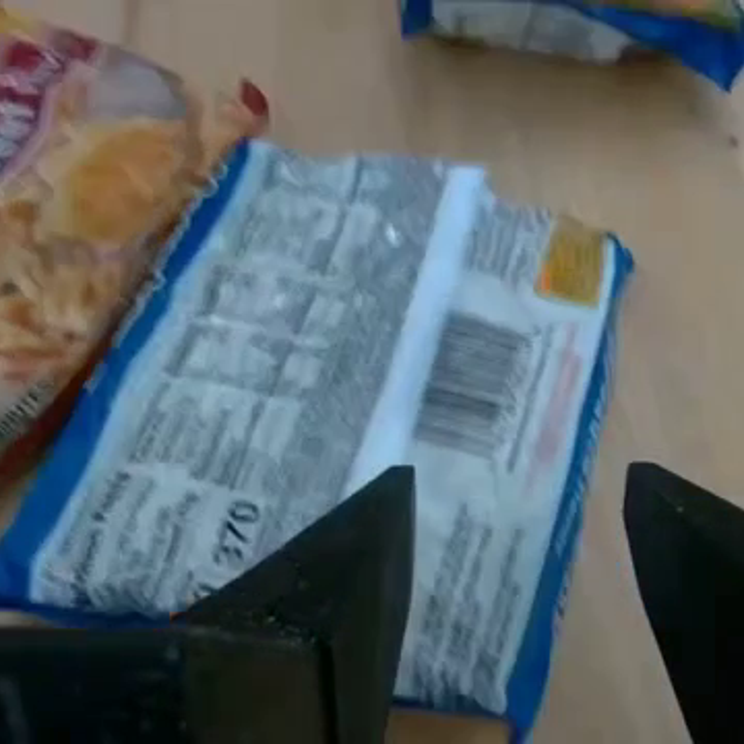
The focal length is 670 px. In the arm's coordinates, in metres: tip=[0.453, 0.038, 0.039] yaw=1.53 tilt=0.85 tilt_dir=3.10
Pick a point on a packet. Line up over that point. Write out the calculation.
Packet: pixel (3, 151)
Where the gripper would land: (510, 514)
Gap right in the picture ≈ -0.114 m
Gap up in the picture ≈ 0.081 m
Picture right, in the arm's axes = (cos(yaw), sin(yaw)) = (cos(1.53), sin(1.53)) = (0.041, 0.999)
Picture up, in the arm's axes = (-sin(yaw), cos(yaw)) = (-0.999, 0.041)
Move = gap right × picture right + gap up × picture up = -0.114 × (0.041, 0.999) + 0.081 × (-0.999, 0.041) = (-0.086, -0.111) m
Goal = tip + move = (0.453, 0.038) + (-0.086, -0.111) = (0.367, -0.073) m
Distance to move = √((-0.086)² + (-0.111)²) = 0.140 m
Lined up already (within 0.02 m)? 0.140 ≥ 0.02, so no
